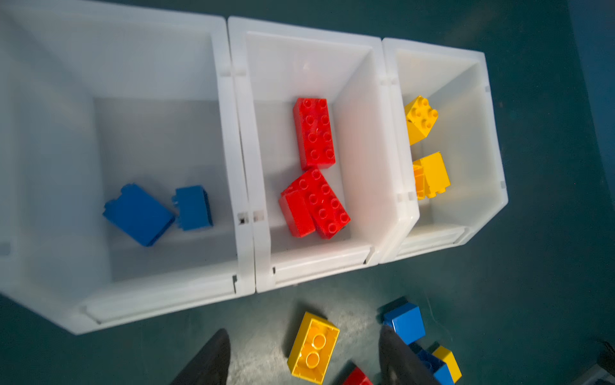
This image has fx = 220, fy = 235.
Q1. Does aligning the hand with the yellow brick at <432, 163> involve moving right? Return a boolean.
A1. True

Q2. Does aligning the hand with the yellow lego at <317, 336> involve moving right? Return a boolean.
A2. True

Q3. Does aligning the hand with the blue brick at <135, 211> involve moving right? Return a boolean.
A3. False

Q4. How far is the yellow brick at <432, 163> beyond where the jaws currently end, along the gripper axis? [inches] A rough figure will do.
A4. ~7 inches.

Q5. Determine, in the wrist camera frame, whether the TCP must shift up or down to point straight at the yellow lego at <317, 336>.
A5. Down.

